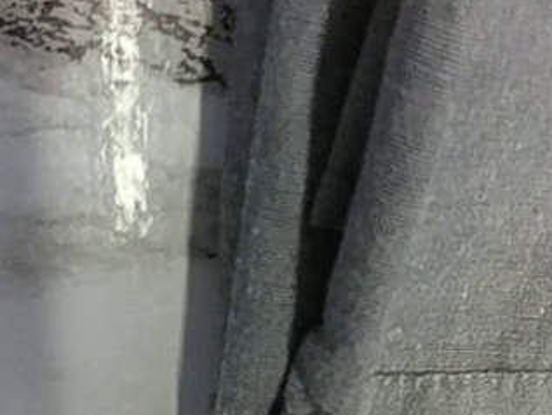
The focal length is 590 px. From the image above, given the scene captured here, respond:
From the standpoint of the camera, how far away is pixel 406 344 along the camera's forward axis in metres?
0.092

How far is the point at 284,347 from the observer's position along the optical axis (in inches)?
3.03

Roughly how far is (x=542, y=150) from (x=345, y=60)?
42mm

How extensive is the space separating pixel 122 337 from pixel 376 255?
3.6 centimetres

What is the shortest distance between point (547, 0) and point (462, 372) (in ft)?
0.213

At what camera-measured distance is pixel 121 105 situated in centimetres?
7.1

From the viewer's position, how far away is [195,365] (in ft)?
0.273

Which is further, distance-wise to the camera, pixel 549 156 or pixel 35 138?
pixel 549 156

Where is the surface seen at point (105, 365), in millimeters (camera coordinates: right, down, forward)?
(-24, 22, 77)

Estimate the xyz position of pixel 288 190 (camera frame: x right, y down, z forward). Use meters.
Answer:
(0.002, -0.002, 0.073)

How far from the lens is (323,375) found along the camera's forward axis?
7.8cm

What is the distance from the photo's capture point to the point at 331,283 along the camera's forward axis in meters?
0.078

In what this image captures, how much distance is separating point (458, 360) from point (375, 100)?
5.0cm

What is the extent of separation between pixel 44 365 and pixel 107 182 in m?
0.027

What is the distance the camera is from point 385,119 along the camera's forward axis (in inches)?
2.84

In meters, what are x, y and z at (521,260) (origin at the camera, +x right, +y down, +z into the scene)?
(0.043, 0.009, 0.098)

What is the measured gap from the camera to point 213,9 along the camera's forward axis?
0.072 meters

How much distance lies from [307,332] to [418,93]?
0.114 feet

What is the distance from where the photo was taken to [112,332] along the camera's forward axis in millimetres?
77
